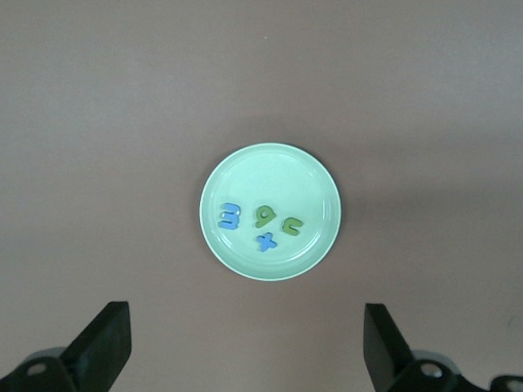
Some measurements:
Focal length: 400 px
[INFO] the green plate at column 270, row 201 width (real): 20.0 cm
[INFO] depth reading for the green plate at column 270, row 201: 58.3 cm
